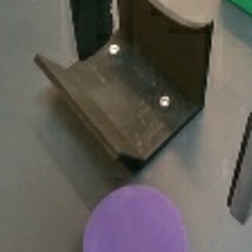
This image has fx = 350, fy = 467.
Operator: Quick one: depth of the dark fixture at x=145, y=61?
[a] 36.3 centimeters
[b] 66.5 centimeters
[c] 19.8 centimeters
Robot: [a] 36.3 centimeters
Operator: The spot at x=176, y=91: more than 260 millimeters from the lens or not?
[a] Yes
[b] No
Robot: [a] Yes
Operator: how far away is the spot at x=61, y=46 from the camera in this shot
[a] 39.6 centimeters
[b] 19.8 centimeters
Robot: [a] 39.6 centimeters
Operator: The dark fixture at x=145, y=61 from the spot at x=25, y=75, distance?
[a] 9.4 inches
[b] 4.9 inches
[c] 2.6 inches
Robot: [b] 4.9 inches
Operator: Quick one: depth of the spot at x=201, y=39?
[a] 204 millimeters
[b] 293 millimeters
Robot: [b] 293 millimeters
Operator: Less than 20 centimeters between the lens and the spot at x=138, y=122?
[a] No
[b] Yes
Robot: [a] No
